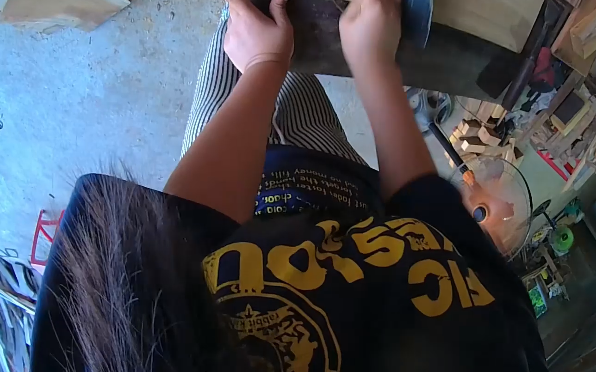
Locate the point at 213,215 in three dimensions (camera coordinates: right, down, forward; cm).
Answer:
(-6.0, 2.1, 19.5)

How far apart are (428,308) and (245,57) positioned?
1.101 ft

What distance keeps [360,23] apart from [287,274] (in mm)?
284

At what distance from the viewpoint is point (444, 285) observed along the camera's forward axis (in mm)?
169

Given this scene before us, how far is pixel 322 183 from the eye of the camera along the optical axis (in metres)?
0.333

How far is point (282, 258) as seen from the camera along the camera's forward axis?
15.3 cm

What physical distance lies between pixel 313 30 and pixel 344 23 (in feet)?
0.191

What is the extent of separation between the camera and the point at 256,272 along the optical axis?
140mm

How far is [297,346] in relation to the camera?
113 millimetres

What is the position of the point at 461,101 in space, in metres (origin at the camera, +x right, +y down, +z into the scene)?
(0.941, -0.480, 1.396)

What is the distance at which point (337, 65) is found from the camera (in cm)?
38.7

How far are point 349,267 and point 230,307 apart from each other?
0.251 ft

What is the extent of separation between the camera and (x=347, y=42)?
30.7 centimetres

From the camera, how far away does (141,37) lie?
91.4 centimetres

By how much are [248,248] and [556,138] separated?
171.0cm

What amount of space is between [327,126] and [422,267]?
424 millimetres

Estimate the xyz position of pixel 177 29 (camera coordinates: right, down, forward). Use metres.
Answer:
(-0.503, -0.607, 0.939)

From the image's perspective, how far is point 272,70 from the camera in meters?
0.308
